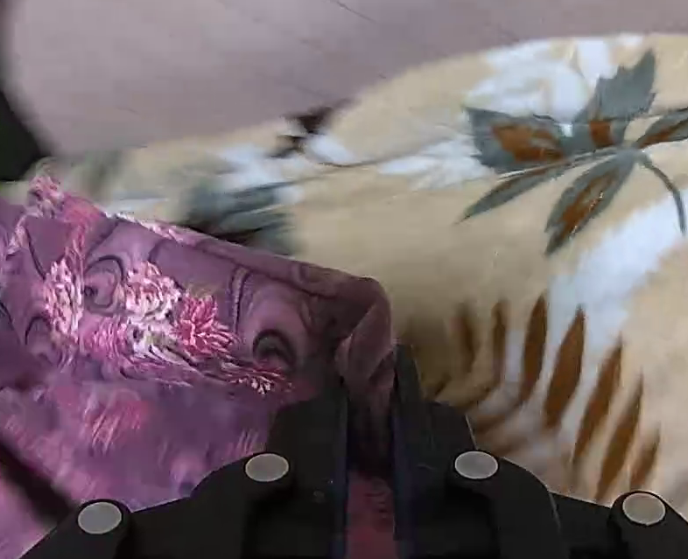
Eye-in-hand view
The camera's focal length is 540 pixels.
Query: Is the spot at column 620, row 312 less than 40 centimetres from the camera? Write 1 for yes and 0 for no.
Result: 1
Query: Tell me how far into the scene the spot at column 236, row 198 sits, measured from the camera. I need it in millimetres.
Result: 357 millimetres
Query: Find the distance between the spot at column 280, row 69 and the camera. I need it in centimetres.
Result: 32.7 centimetres
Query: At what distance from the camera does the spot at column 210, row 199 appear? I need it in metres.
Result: 0.368 metres
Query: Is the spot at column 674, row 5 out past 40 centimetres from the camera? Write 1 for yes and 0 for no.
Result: 0
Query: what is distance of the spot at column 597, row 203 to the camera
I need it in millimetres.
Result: 248 millimetres
